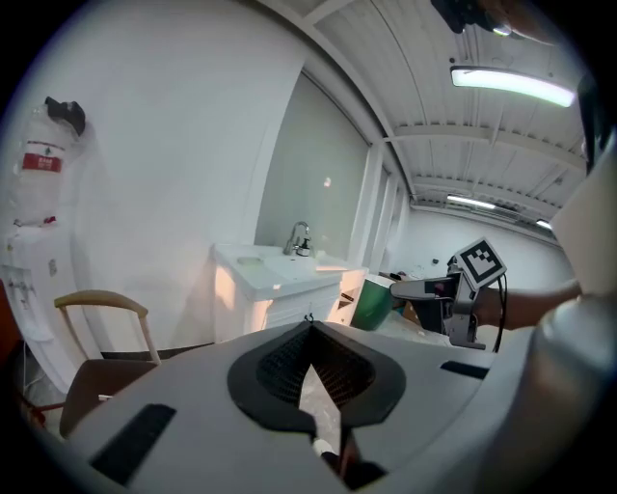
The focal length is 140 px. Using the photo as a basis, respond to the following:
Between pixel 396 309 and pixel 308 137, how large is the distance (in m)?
2.992

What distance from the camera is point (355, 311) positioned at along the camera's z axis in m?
1.552

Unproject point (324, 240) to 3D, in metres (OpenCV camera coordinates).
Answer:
(0.183, -0.067, 1.707)

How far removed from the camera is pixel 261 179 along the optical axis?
859 mm

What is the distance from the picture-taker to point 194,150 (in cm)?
54.9

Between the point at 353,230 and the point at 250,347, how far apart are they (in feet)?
7.421

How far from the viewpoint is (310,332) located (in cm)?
10.1

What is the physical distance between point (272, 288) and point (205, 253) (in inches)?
20.91

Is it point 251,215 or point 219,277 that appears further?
point 251,215

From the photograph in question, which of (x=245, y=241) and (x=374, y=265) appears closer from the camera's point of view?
(x=245, y=241)

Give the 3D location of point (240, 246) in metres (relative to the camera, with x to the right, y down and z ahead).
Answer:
(-0.417, 0.001, 0.838)

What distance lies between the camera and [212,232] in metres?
0.720

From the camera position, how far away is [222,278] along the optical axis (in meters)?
0.632

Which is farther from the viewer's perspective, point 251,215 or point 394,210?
point 394,210

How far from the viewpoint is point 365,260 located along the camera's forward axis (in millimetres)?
2764

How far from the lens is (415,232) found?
453.1 centimetres

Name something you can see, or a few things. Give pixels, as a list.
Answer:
- ceiling strip light [511,86]

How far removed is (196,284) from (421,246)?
232.15 inches
